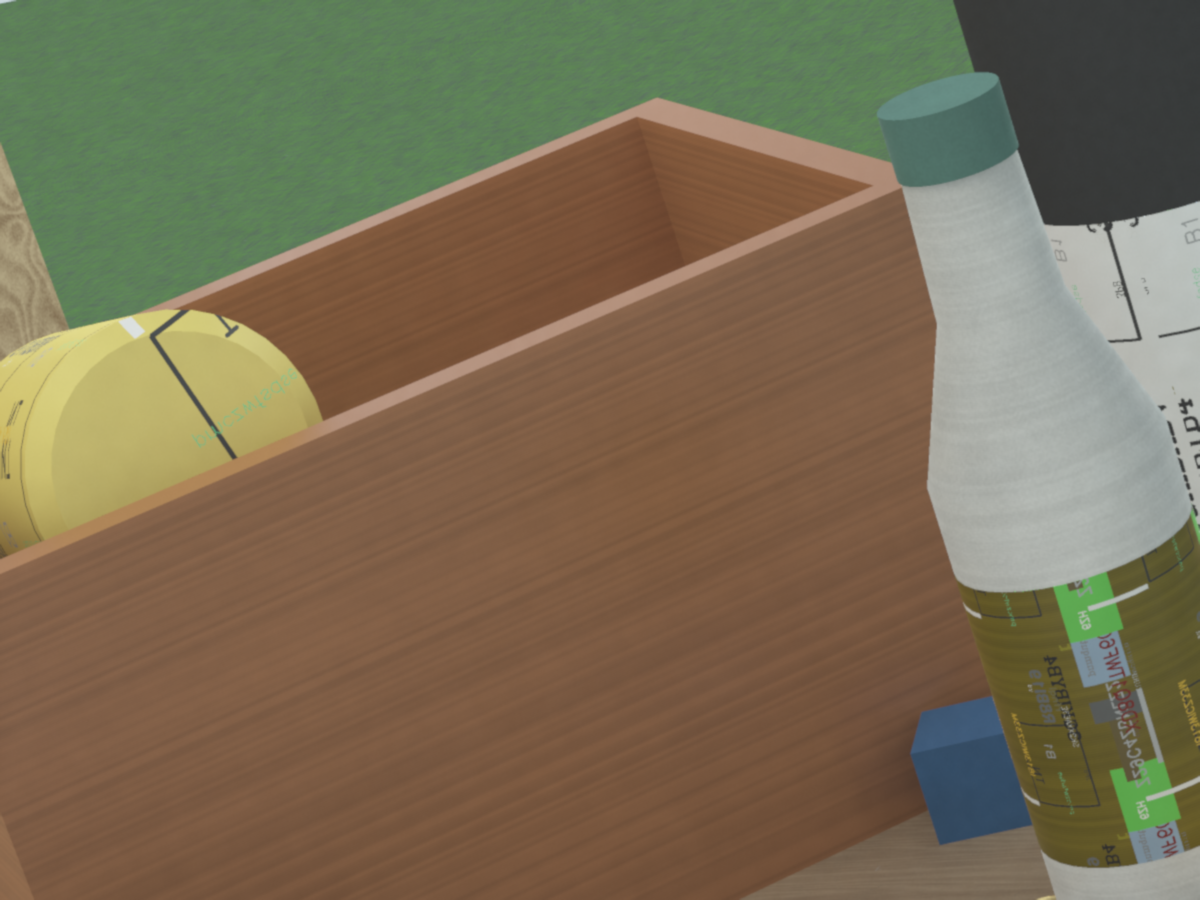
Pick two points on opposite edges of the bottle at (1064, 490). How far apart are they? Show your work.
True size ≈ 5.9 cm
Edges: (940, 528), (1177, 457)
Size in pixels = √((1177 - 940)² + (528 - 457)²) = 247 px
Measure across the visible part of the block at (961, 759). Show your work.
True size ≈ 3.8 cm
Edges: (945, 707), (985, 834)
Size in pixels = √((985 - 945)² + (834 - 707)²) = 133 px
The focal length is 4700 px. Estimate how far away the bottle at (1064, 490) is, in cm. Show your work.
Depth = focal length × true size / size in pixels = 4700 × 5.9 / 247 = 112.3 cm
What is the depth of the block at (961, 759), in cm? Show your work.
Depth = focal length × true size / size in pixels = 4700 × 3.8 / 133 = 134.3 cm
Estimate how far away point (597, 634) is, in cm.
127.0
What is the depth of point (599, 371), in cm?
125.6
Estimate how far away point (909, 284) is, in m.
1.286
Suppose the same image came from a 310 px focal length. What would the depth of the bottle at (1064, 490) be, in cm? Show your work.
Depth = focal length × true size / size in pixels = 310 × 5.9 / 247 = 7.4 cm
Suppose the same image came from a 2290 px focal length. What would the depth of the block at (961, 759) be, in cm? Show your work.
Depth = focal length × true size / size in pixels = 2290 × 3.8 / 133 = 65.4 cm
